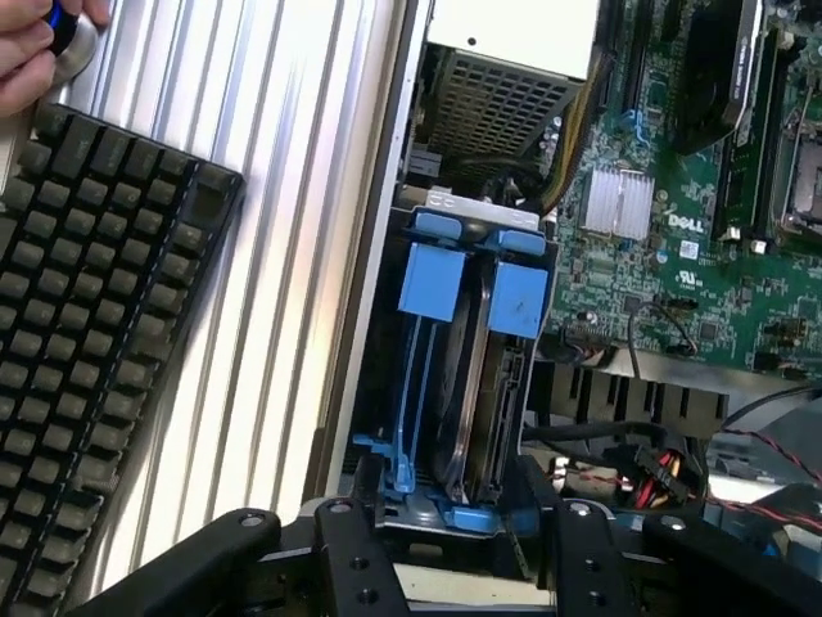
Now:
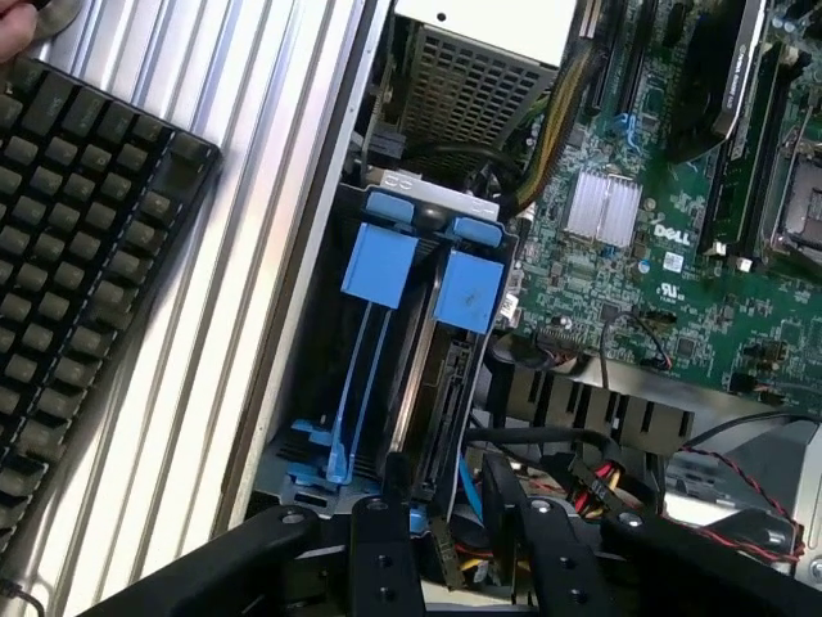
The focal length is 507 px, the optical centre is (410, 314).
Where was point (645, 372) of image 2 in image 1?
[671, 359]
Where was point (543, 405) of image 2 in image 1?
[584, 400]
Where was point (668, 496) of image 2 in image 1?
[711, 478]
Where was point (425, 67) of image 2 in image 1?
[454, 87]
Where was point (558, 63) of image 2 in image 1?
[584, 76]
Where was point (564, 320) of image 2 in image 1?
[590, 315]
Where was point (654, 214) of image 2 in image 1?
[667, 204]
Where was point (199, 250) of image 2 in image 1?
[229, 275]
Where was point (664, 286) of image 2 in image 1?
[682, 273]
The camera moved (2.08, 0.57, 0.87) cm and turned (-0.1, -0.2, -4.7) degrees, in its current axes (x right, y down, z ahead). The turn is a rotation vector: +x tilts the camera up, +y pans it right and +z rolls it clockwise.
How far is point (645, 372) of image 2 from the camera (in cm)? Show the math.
Match in image 1: (671, 359)
Lens distortion: small
Without the rotation = (671, 359) rotated by (0.1, 0.2, 4.7) degrees = (669, 380)
Disparity in x = 669 − 645 = 24 px
Pixels from centre = 669 − 410 = 259 px
Depth = (focal length × move right − pixels from centre × move ahead) ÷ disparity = (507 × 2.08 − 259 × 0.87) ÷ 24 = (1054.56 − 225.33) ÷ 24 = 829.23 ÷ 24 = 34.6 cm
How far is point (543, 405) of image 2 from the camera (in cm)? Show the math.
Match in image 1: (584, 400)
Lens distortion: small
Without the rotation = (584, 400) rotated by (0.1, 0.2, 4.7) degrees = (578, 413)
Disparity in x = 578 − 543 = 35 px
Pixels from centre = 578 − 410 = 168 px
Depth = (focal length × move right − pixels from centre × move ahead) ÷ disparity = (507 × 2.08 − 168 × 0.87) ÷ 35 = (1054.56 − 146.16) ÷ 35 = 908.4 ÷ 35 = 26.0 cm
